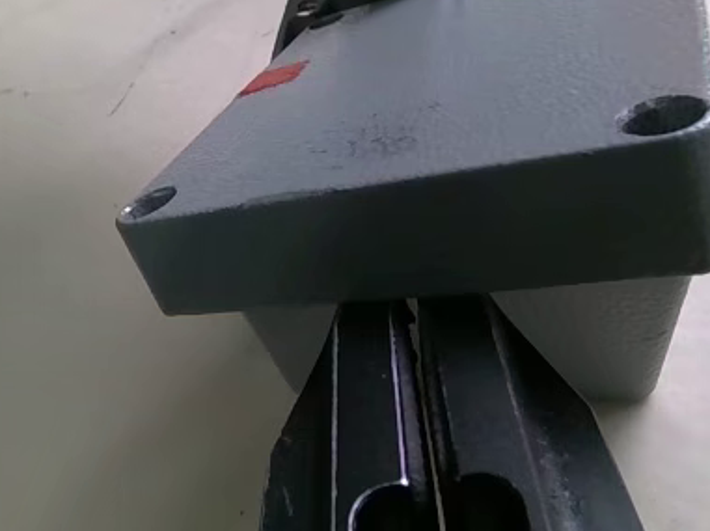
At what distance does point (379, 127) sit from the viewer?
8.7cm

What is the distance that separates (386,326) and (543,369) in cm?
1.7

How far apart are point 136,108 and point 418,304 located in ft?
0.55

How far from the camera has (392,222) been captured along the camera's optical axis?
77 mm

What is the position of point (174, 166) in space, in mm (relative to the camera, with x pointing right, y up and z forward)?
(-26, 14, 104)

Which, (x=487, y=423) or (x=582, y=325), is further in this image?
(x=582, y=325)

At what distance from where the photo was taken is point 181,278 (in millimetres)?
94

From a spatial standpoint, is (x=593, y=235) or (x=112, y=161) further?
(x=112, y=161)

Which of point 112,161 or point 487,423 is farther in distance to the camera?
point 112,161

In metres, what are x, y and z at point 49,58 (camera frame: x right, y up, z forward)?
(-0.104, 0.070, 0.247)

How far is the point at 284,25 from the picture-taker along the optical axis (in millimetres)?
154

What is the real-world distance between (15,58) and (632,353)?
22.9 centimetres

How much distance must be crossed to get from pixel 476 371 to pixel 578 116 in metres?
0.03

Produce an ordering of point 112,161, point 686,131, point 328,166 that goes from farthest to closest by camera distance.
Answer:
point 112,161 → point 328,166 → point 686,131

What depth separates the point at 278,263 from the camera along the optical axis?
3.40 inches

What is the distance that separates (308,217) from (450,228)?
1.6 centimetres

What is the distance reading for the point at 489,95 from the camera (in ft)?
0.27

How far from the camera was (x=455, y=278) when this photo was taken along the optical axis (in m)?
0.08

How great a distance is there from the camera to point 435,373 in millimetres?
73

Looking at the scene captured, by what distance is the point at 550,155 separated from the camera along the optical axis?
66 millimetres

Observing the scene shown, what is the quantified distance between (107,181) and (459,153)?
15.7cm

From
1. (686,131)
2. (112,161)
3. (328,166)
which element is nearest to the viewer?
(686,131)

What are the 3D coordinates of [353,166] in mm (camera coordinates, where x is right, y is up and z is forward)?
(0, 11, 80)
